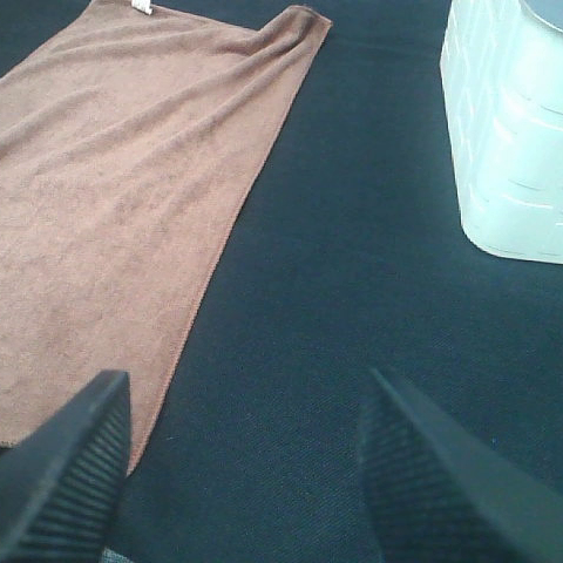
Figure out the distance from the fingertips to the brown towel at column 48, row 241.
About 0.404 m.
